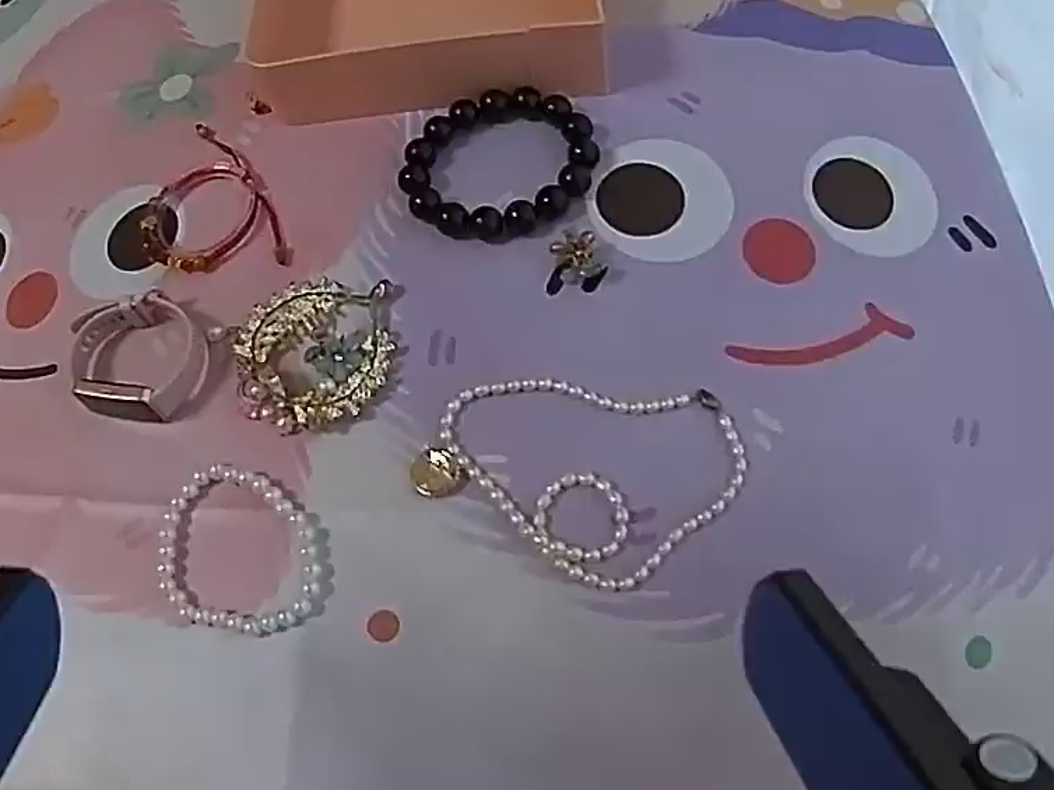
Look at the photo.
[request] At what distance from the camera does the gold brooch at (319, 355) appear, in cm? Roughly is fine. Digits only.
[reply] 36
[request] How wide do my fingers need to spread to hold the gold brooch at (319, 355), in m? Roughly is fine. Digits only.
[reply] 0.07
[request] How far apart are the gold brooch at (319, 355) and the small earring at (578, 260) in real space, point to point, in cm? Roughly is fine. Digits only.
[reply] 12
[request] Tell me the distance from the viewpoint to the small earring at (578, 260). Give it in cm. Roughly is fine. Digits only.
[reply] 36
